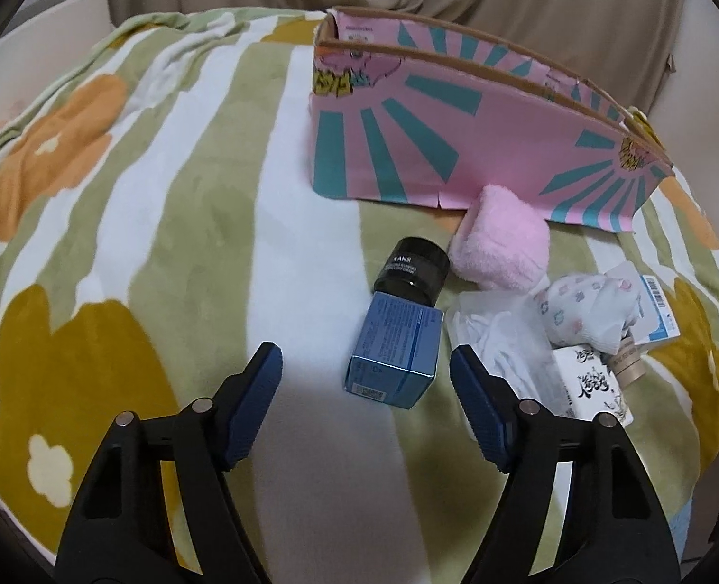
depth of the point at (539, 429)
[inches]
2.4 in
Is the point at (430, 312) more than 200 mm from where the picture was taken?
No
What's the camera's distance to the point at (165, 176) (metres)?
0.182 m
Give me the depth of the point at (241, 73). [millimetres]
273 mm
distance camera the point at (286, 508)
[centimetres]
9.7 cm
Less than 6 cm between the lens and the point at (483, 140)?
No
